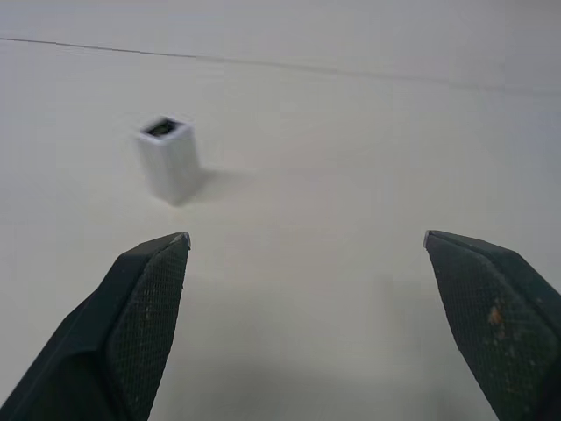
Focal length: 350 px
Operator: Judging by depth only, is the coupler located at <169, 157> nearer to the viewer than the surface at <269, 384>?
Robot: no
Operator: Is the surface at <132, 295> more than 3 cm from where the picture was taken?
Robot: yes
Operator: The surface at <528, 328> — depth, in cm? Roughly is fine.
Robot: about 6 cm
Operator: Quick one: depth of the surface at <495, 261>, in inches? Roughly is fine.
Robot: about 3 in
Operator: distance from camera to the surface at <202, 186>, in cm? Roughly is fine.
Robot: about 16 cm
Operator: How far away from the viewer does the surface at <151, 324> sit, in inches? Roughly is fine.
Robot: about 3 in
